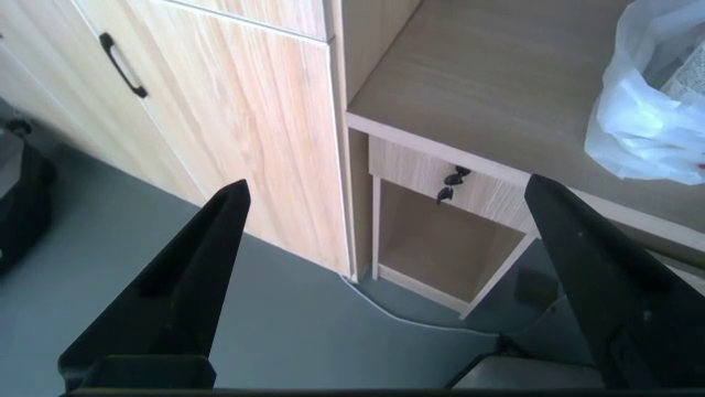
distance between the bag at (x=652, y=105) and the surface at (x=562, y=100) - 14.4 centimetres
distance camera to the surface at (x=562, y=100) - 51.6 centimetres
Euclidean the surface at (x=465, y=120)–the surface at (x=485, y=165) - 7.2 centimetres
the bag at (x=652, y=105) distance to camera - 38.0 centimetres
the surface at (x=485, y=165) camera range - 47.1 centimetres
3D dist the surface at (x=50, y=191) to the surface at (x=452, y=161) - 143.4 centimetres
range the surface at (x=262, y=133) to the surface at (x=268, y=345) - 66.4 centimetres
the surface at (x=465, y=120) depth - 49.7 centimetres
